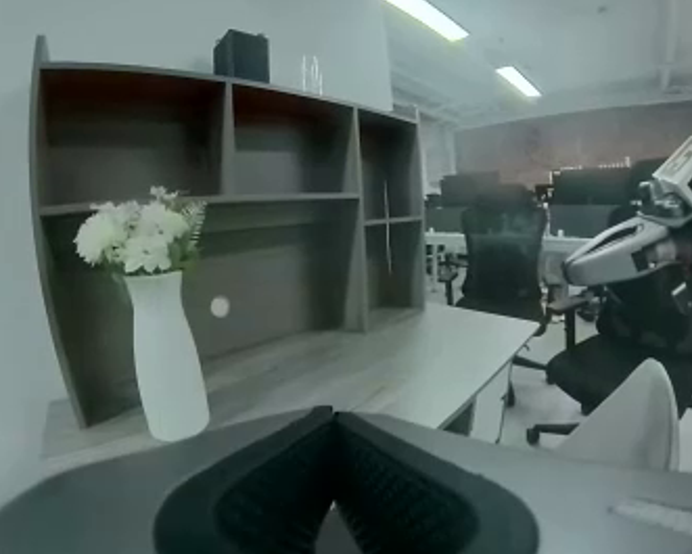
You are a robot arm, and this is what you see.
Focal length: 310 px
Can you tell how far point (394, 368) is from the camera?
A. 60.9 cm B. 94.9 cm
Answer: A
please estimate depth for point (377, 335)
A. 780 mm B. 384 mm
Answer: A
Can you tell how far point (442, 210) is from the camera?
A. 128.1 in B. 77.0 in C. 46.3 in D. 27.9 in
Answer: A
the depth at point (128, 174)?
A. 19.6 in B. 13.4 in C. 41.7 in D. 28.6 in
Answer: A
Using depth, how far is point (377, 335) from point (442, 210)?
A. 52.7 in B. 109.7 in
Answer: B
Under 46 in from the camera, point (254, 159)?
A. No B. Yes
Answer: B
